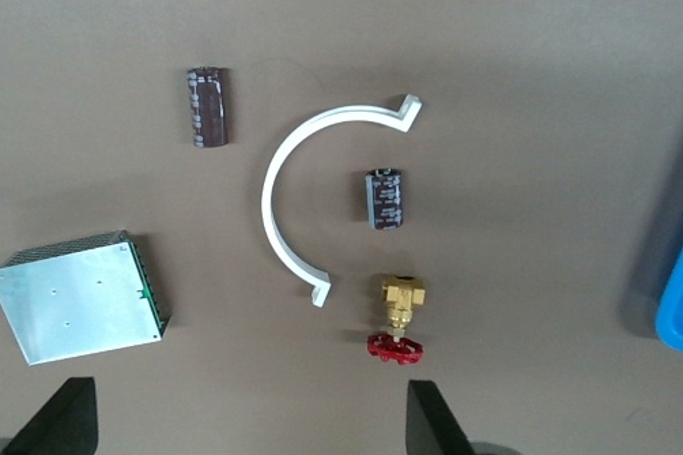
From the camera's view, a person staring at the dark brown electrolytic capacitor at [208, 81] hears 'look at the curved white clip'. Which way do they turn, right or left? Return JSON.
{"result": "right"}
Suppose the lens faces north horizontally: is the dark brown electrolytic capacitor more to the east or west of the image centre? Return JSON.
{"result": "west"}
